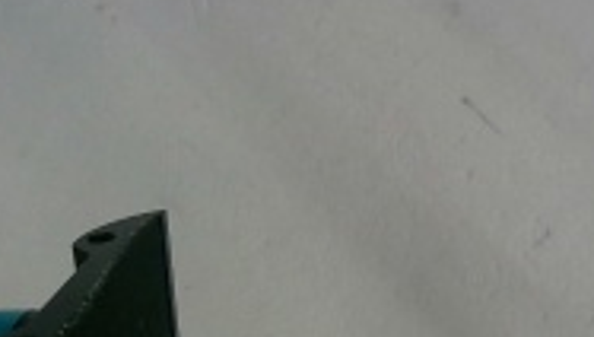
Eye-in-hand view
Q: please estimate depth for the spot at [271, 100]
A: It's 20.8 centimeters away.
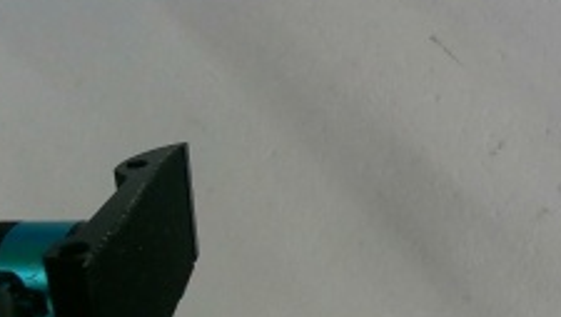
Q: please estimate depth for the spot at [527, 178]
A: It's 18.5 centimeters away.
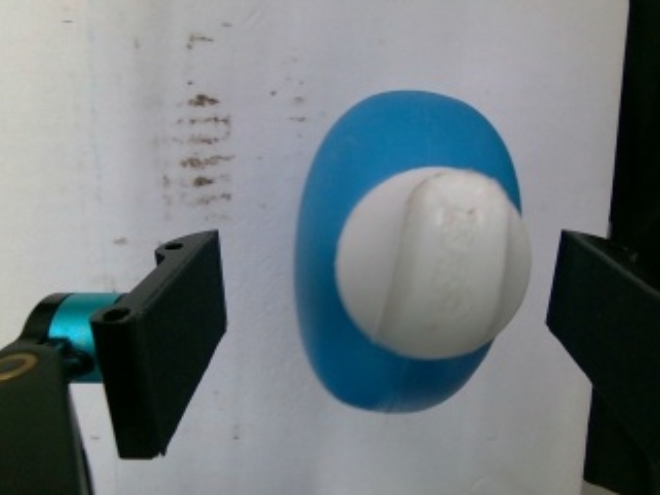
Q: please estimate depth for the spot at [650, 394]
A: It's 7.3 centimeters away.
